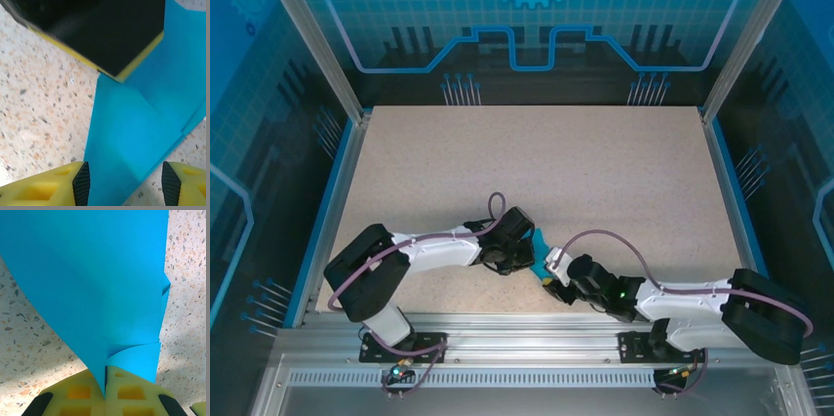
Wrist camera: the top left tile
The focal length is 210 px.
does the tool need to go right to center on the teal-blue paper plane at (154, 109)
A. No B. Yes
B
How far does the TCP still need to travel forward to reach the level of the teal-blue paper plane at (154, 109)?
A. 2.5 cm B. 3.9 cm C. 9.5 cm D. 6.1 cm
D
